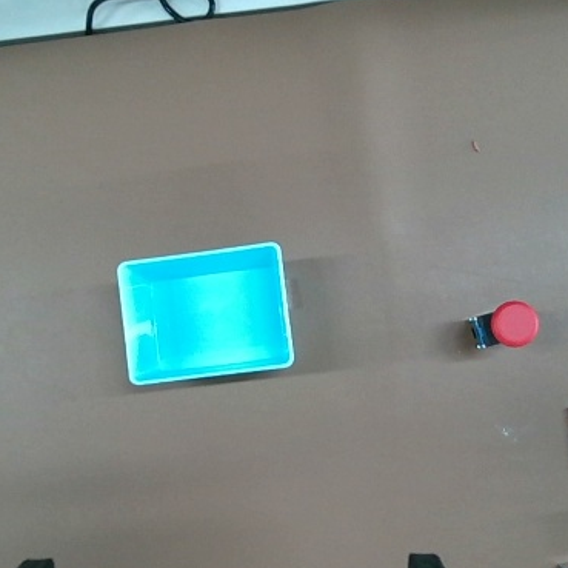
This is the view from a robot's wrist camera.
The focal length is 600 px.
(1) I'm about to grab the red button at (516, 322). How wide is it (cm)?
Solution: 3.7cm, roughly.
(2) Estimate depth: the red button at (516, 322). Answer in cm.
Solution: Close to 48.6cm.
